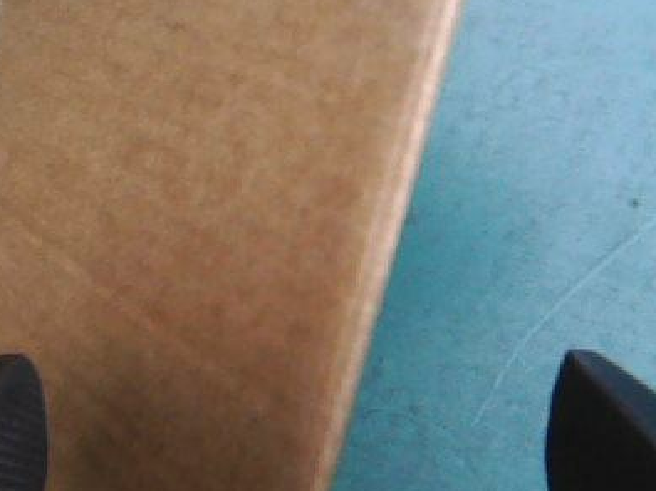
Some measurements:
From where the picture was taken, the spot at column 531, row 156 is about 7.9in away.
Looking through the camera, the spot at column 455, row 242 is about 8.0in away.
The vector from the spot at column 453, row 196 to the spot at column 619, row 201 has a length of 1.5in.
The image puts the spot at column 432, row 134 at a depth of 7.9in.
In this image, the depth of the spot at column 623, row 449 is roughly 4.0in.
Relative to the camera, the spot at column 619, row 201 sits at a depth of 7.9in.
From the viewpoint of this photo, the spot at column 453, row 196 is 8.0in away.
